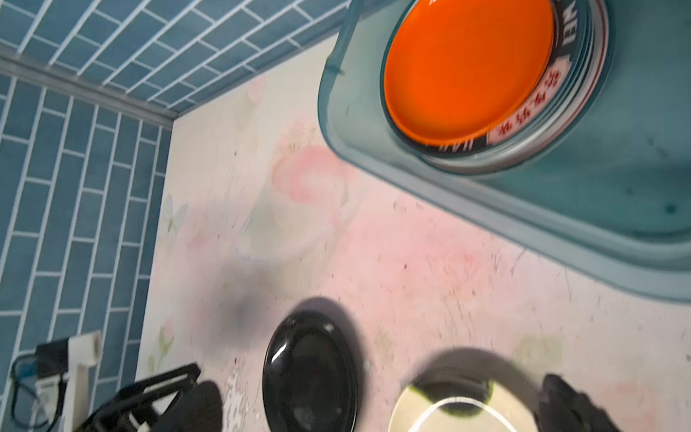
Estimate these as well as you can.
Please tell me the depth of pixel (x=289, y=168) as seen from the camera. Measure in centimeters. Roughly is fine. approximately 51 centimeters
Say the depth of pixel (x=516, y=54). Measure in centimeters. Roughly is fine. approximately 26 centimeters
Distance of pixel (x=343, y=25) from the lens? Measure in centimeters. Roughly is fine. approximately 35 centimeters
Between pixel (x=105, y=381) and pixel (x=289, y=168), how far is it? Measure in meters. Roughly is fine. approximately 0.59 meters
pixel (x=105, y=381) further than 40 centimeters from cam yes
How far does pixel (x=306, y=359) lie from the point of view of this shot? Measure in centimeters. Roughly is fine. approximately 42 centimeters
